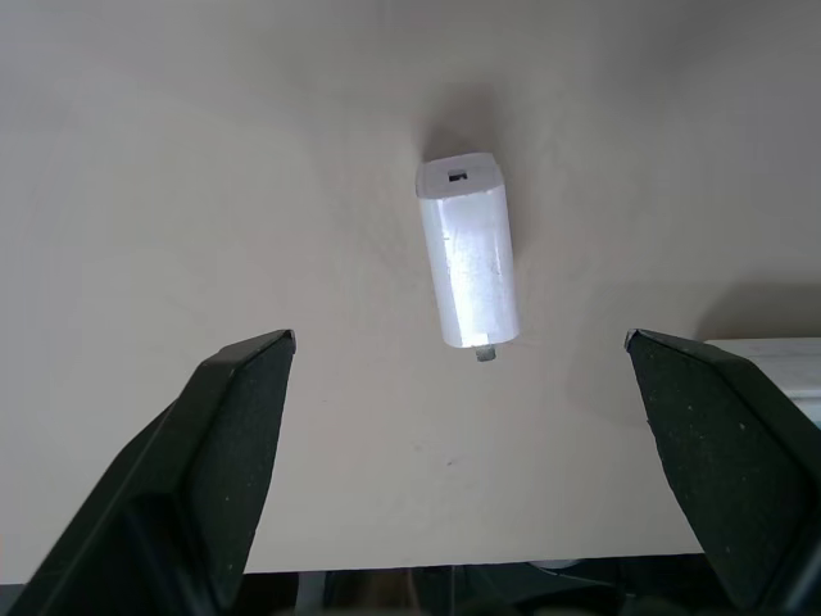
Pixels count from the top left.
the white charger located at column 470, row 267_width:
21 mm
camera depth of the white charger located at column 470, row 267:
134 mm
